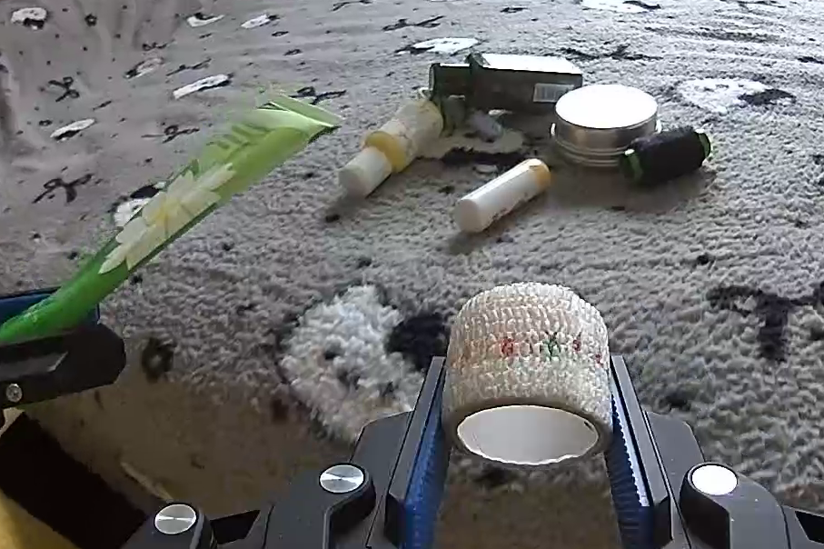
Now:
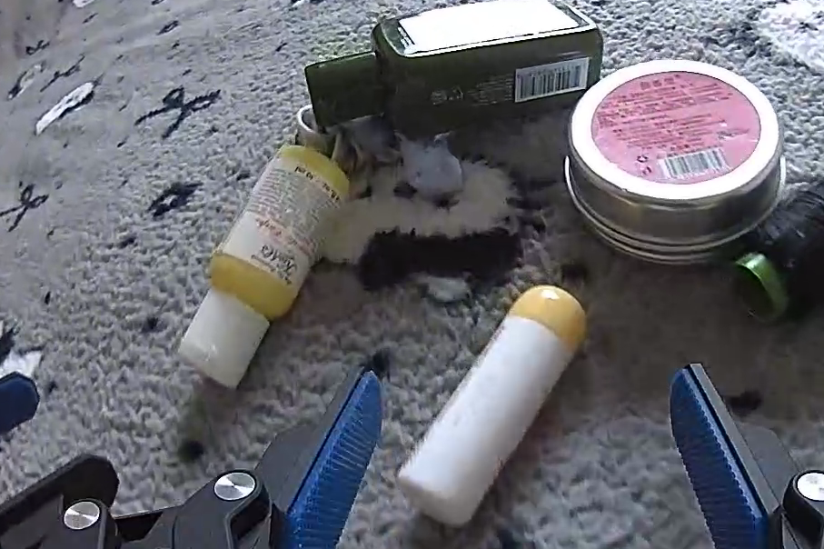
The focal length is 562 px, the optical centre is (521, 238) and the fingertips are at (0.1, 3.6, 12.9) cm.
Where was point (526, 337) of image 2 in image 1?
[522, 170]
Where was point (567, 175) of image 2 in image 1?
[553, 130]
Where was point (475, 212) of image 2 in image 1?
[504, 145]
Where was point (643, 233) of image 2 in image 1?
[583, 146]
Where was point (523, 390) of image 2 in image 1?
[517, 187]
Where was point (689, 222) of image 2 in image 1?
[604, 139]
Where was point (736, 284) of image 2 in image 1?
[622, 168]
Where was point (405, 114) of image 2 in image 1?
[478, 95]
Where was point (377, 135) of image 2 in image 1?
[459, 110]
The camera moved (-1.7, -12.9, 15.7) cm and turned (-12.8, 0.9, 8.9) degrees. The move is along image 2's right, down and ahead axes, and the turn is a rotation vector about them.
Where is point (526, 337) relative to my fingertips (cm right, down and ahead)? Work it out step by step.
Match in image 1: (522, 170)
Lens distortion: small
With the camera's turn undone = (522, 170) rotated by (12.8, -0.9, -8.9) degrees = (492, 39)
Disparity in y = 39 − 337 = -298 px
Pixels from centre = 39 − 238 = -199 px
Depth = (focal length × move down − pixels from centre × move ahead) ÷ disparity = (562 × (-12.9) − (-199) × 15.7) ÷ (-298) = (-7249.8 − (-3124.3)) ÷ (-298) = -4125.5 ÷ (-298) = 13.8 cm
Right of the camera = (x − centre x) × depth ÷ focal length = (526 − 521) × 13.8 ÷ 562 = 0.1 cm
Down from the camera = (y − centre y) × depth ÷ focal length = (337 − 238) × 13.8 ÷ 562 = 2.4 cm
From the fingertips = (right, down, depth) − fingertips = (0.1, 2.4, 13.8) − (0.1, 3.6, 12.9) = (0.0, -1.2, 0.9) cm
Would closing now pinch that exact spot? maybe
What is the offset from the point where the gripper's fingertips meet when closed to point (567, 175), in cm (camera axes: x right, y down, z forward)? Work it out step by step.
Match in image 1: (553, 130)
Lens distortion: small
With the camera's turn undone = (553, 130) rotated by (12.8, -0.9, -8.9) degrees = (518, -11)
Disparity in y = -11 − 175 = -186 px
Pixels from centre = -11 − 238 = -249 px
Depth = (focal length × move down − pixels from centre × move ahead) ÷ disparity = (562 × (-12.9) − (-249) × 15.7) ÷ (-186) = (-7249.8 − (-3909.3)) ÷ (-186) = -3340.5 ÷ (-186) = 18.0 cm
Right of the camera = (x − centre x) × depth ÷ focal length = (567 − 521) × 18.0 ÷ 562 = 1.5 cm
Down from the camera = (y − centre y) × depth ÷ focal length = (175 − 238) × 18.0 ÷ 562 = -2.0 cm
From the fingertips = (right, down, depth) − fingertips = (1.5, -2.0, 18.0) − (0.1, 3.6, 12.9) = (1.4, -5.6, 5.1) cm
Would closing now pinch that exact spot? no
